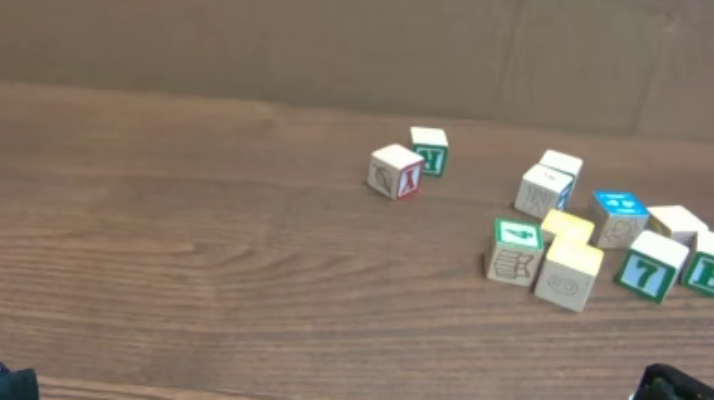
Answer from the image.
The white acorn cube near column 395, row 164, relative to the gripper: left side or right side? right
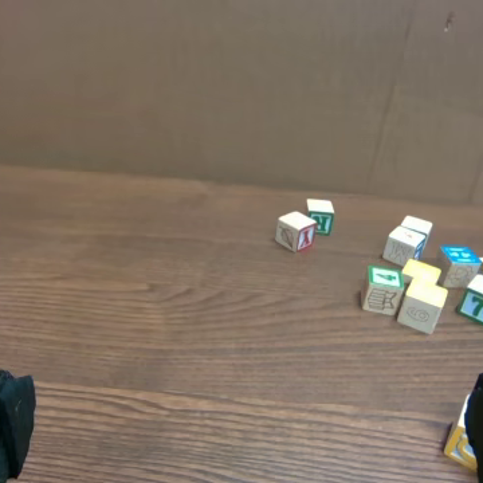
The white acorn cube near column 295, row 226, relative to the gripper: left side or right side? right
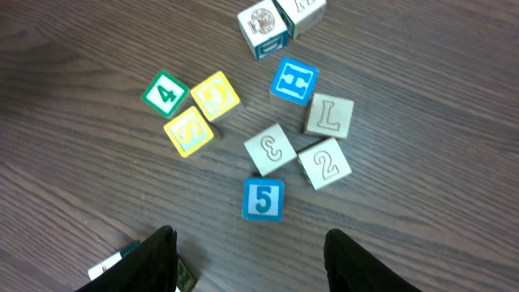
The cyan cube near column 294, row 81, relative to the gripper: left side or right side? right
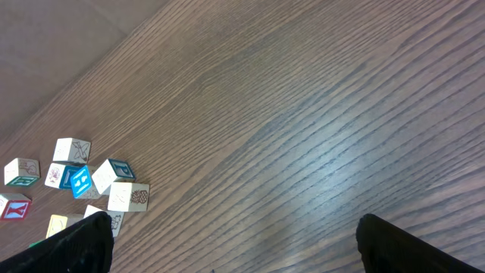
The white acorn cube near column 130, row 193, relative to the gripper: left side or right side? left
